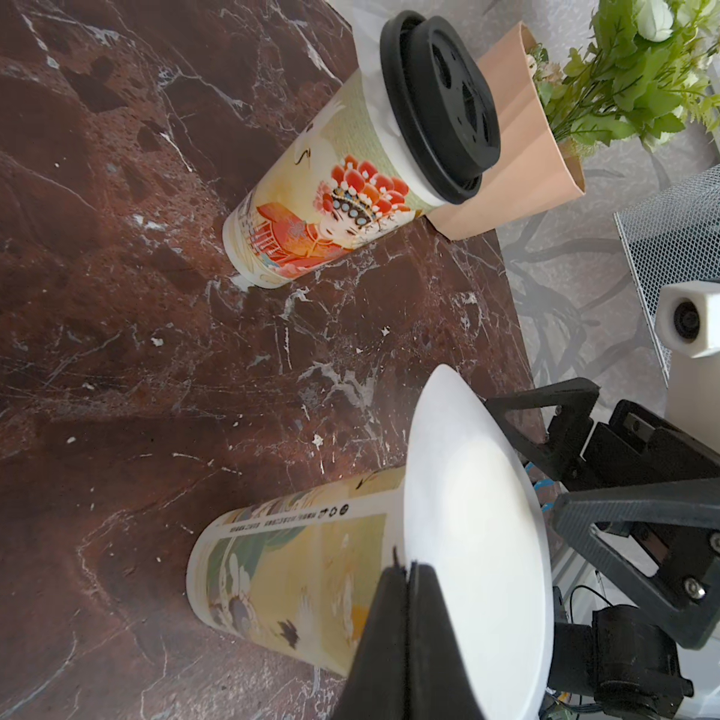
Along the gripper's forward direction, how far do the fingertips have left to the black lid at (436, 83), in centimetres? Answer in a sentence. Only counting the approach direction, the black lid at (436, 83) is forward of the fingertip plane by 15.3 cm.
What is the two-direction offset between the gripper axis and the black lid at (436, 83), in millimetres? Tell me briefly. You'd move 13 mm to the right and 109 mm up.
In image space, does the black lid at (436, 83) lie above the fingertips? Yes.
